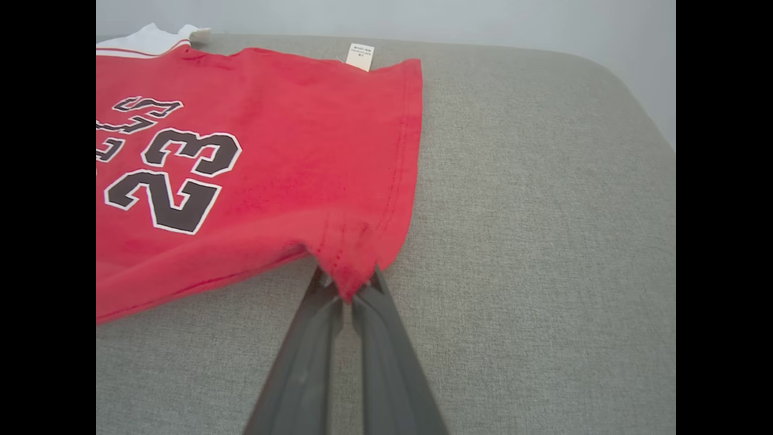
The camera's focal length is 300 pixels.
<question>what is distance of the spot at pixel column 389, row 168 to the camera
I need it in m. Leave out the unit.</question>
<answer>0.244</answer>
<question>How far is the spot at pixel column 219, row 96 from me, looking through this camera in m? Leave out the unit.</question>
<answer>0.277</answer>
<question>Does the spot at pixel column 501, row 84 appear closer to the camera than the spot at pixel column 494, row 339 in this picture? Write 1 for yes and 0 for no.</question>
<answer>0</answer>
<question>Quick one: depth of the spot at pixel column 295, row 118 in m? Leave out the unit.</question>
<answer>0.269</answer>
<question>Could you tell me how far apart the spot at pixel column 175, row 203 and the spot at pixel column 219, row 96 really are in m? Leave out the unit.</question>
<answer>0.127</answer>
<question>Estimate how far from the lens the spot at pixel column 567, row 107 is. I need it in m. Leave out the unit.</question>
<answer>0.332</answer>
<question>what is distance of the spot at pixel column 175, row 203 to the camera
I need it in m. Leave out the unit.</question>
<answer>0.207</answer>
